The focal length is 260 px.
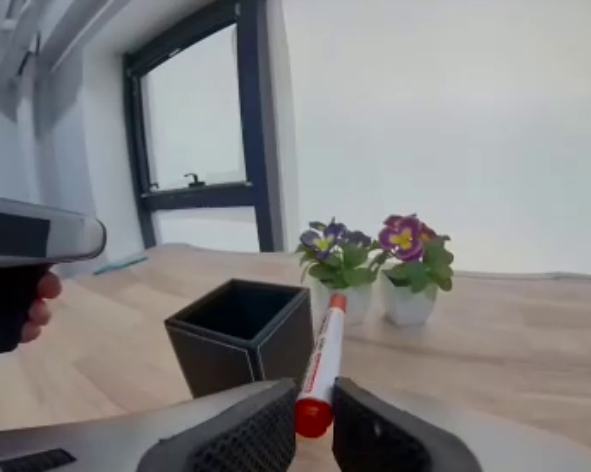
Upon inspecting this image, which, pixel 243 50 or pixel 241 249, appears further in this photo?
pixel 241 249

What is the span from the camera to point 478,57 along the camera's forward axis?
0.622 meters

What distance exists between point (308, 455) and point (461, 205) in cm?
85.5

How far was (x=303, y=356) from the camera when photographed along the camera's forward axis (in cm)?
21.4

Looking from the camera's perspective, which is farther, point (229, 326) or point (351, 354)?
point (351, 354)

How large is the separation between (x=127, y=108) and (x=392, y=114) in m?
1.436

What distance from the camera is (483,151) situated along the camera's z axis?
0.693 meters

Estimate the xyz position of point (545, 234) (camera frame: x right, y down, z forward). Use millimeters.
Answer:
(821, -21, 642)

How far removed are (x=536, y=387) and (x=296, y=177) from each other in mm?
977

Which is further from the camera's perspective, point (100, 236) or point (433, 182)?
point (433, 182)

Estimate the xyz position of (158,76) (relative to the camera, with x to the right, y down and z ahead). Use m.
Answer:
(-0.744, -0.869, 1.224)

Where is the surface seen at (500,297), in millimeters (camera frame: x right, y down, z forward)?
(353, 102, 362)

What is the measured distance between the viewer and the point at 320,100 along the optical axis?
0.911 metres

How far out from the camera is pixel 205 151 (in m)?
1.211

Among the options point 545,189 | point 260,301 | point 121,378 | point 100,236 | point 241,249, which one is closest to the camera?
point 100,236

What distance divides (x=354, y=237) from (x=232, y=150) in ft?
3.146

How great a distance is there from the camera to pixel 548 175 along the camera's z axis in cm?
60.2

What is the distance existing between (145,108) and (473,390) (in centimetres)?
178.8

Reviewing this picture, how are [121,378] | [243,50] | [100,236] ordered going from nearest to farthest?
1. [100,236]
2. [121,378]
3. [243,50]

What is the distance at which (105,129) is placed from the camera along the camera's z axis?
1.244 metres

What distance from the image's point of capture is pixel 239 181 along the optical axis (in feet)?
3.798

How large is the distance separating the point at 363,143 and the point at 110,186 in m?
1.349

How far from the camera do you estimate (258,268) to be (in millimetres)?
621
